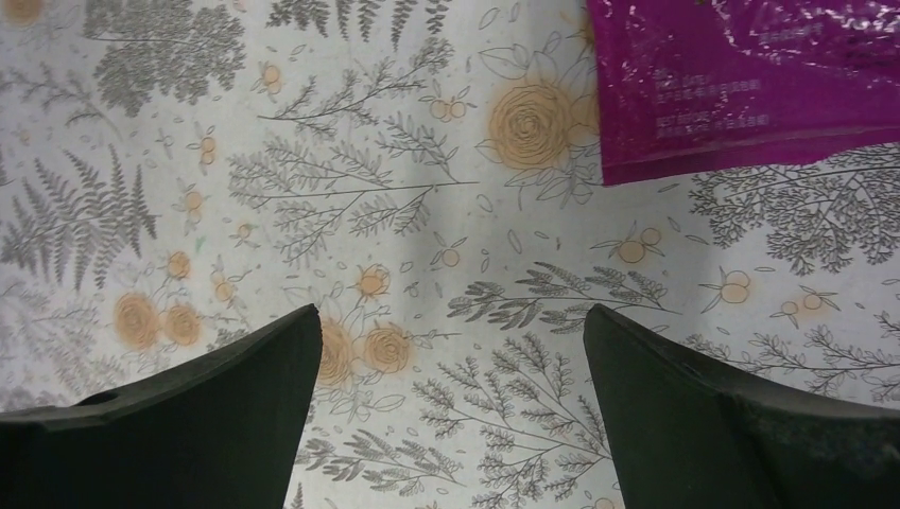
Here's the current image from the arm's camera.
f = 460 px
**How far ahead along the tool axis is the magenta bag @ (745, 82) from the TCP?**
53 millimetres

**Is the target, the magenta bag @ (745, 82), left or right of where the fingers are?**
Right

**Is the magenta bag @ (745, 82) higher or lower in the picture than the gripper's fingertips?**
Higher

